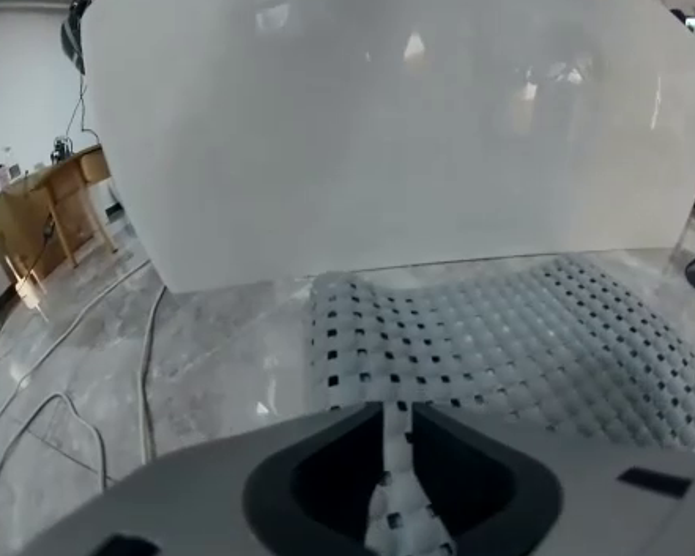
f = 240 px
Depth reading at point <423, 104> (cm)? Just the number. 27.4
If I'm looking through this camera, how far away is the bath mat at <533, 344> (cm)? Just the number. 22.0
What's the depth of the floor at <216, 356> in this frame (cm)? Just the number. 31.4
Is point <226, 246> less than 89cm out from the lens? yes
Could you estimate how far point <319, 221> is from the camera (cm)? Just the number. 37.7
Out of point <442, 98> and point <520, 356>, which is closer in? point <520, 356>
